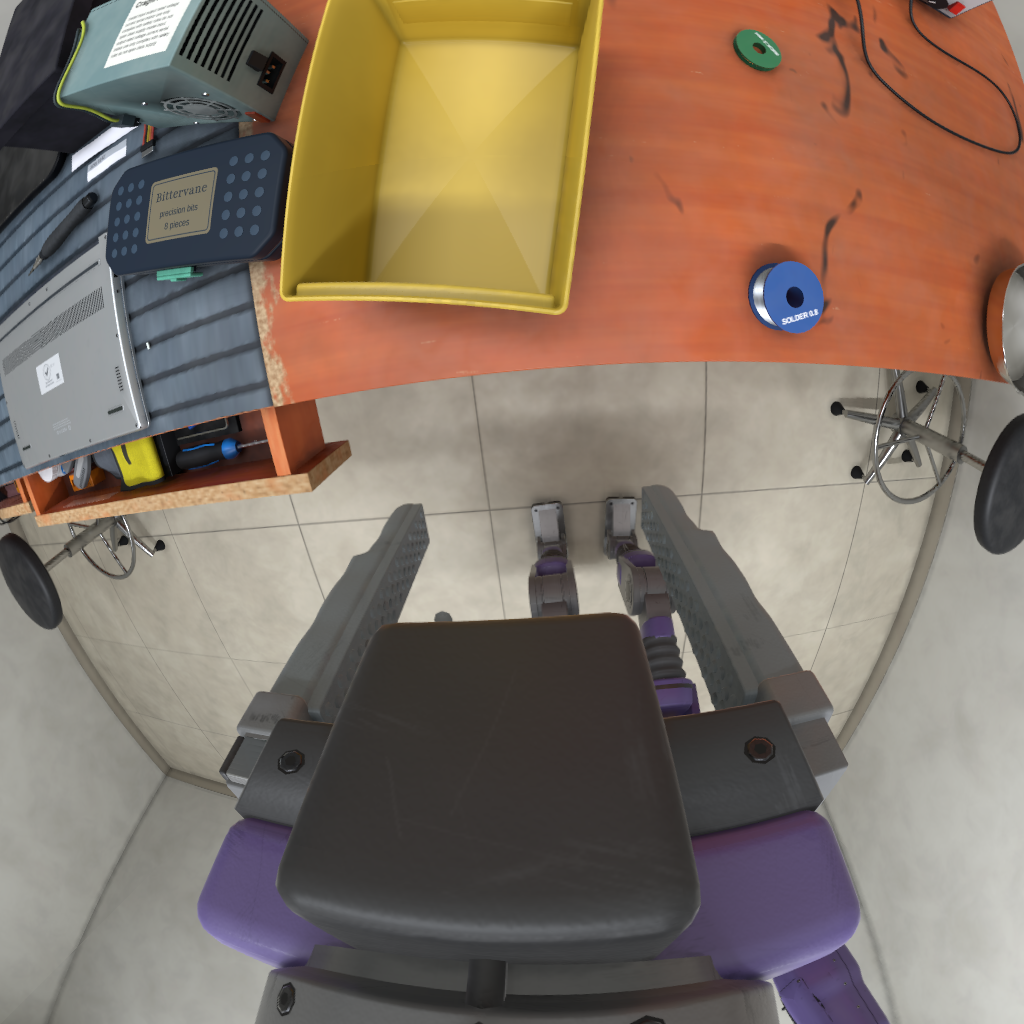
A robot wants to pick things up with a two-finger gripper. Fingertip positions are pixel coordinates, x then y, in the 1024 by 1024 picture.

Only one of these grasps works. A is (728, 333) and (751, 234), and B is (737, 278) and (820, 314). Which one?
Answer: B

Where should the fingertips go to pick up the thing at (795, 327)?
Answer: [[776, 250], [783, 342]]

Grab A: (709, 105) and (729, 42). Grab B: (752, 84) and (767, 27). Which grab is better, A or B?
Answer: B

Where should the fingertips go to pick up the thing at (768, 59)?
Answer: [[725, 28], [786, 77]]

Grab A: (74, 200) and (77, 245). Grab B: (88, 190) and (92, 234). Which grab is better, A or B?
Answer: A

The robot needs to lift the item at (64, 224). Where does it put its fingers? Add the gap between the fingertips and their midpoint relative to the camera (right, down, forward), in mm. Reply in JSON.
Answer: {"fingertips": [[63, 214], [66, 257]], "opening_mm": 57, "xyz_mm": [-499, -308, 258]}

